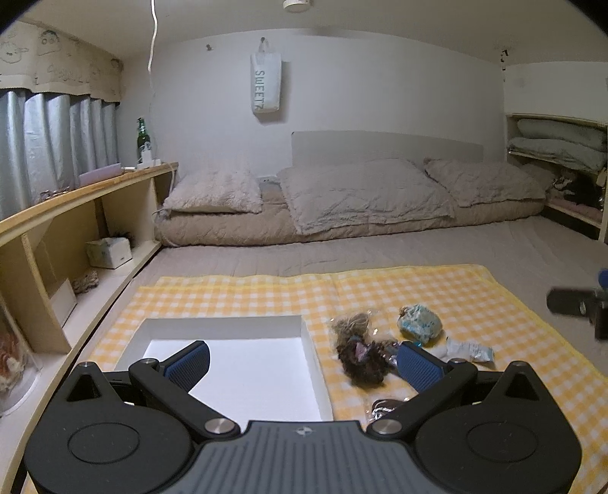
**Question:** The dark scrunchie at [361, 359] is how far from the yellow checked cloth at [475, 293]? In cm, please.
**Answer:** 43.8

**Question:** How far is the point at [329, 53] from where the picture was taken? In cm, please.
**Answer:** 104.6

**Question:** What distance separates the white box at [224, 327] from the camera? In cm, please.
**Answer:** 51.5

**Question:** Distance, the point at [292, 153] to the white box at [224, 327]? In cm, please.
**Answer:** 102.2

